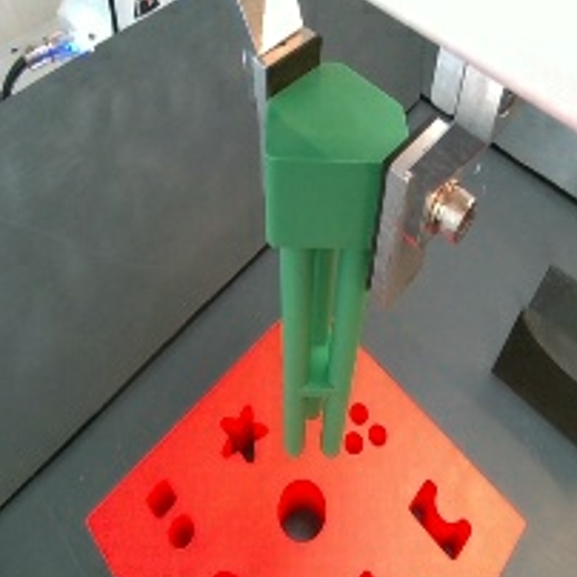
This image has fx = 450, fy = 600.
If I drew a straight line from the surface at <427, 201> to the red block at pixel <152, 532>, how long would it be?
Answer: 11.1 inches
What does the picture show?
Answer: A gripper holds a green pronged piece above a red board with variously shaped holes, on a dark grey surface.
I want to know how far the surface at <507, 275> is from the camera.
Answer: 19.0 inches
Between the surface at <427, 201> and the red block at pixel <152, 532>, what's closest to the camera?
Answer: the surface at <427, 201>
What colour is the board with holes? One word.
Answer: Red
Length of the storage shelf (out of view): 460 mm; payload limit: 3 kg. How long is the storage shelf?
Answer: The storage shelf is 460 mm long.
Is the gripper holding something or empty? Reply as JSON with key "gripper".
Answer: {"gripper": "holding something"}
